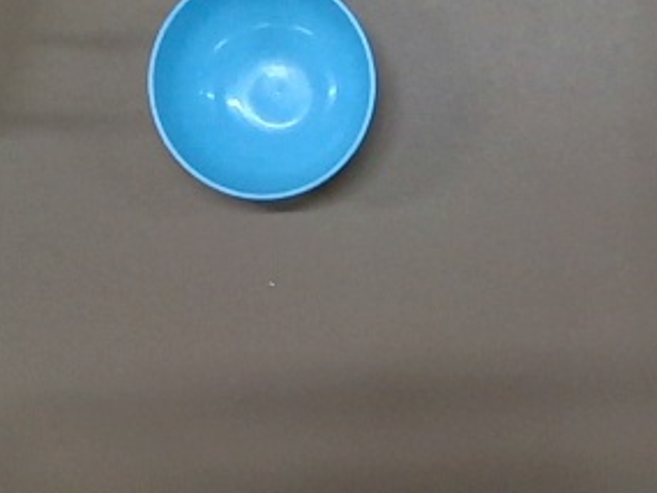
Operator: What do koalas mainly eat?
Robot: Eucalyptus leaves
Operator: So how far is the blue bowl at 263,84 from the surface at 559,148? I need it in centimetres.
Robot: That's roughly 19.0 centimeters.
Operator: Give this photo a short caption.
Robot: Round container on a plain surface
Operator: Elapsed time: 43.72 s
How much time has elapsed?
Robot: 43.72 s
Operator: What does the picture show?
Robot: An empty blue bowl sits on a plain grey-brown surface, seen from above and slightly cut off at the top edge.
